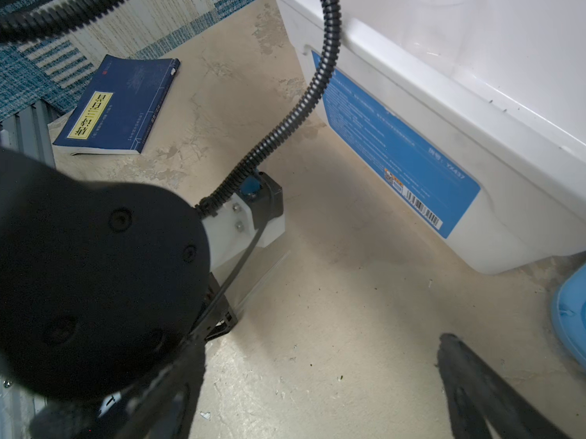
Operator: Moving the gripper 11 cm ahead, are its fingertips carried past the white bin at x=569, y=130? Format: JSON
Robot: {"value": false}
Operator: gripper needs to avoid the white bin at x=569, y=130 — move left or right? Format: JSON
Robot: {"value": "left"}
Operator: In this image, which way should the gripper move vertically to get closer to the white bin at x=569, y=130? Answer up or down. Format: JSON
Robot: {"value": "up"}
